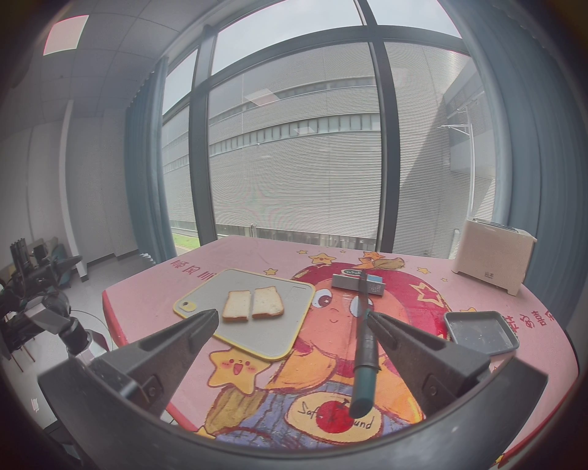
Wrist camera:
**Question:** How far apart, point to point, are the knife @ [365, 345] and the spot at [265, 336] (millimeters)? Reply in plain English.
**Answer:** A string stretched from the knife @ [365, 345] to the spot at [265, 336] would measure 149 mm.

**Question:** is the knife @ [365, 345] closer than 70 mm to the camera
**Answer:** no

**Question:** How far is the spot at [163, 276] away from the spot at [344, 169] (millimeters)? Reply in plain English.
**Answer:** The distance of the spot at [163, 276] from the spot at [344, 169] is about 952 mm.

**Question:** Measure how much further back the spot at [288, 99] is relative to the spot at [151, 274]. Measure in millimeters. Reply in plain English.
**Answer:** How much farther the spot at [288, 99] is than the spot at [151, 274] from the camera: 444 mm.

